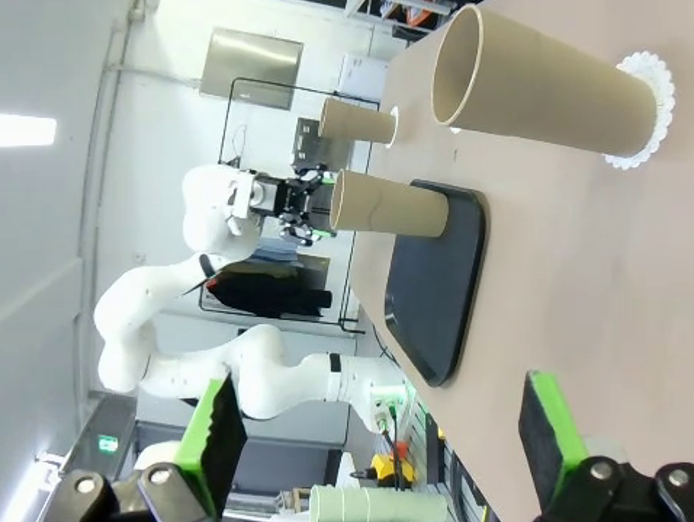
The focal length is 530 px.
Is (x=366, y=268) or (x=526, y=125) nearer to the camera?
(x=526, y=125)

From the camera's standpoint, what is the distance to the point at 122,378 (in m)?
1.148

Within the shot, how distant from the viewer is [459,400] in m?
0.624

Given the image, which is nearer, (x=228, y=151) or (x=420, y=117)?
(x=420, y=117)

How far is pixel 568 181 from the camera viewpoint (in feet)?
1.489

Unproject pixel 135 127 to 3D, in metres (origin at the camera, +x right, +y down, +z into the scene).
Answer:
(-2.036, -1.257, 4.670)

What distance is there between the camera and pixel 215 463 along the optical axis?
0.123 meters

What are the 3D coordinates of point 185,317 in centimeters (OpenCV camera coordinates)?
(-146.7, 51.8, 461.1)

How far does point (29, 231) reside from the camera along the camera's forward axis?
3195 mm

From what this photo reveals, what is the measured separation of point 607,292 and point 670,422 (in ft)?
0.401

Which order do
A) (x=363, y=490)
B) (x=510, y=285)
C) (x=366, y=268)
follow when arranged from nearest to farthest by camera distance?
(x=510, y=285) → (x=363, y=490) → (x=366, y=268)

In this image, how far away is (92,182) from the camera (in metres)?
4.408

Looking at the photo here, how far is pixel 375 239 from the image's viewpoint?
115.8 centimetres

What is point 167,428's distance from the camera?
505.3 cm

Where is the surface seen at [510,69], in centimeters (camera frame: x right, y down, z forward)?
(10.1, -11.9, 30.2)

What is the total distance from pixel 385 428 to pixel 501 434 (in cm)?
69.3

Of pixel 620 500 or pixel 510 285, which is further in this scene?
pixel 510 285

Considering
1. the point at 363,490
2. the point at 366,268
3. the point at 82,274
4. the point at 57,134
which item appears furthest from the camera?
the point at 82,274

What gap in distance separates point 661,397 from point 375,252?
0.859 metres

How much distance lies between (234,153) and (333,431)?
284.3 centimetres

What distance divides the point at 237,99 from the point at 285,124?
0.516 m

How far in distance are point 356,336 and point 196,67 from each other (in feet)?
9.748

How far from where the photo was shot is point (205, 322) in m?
4.628
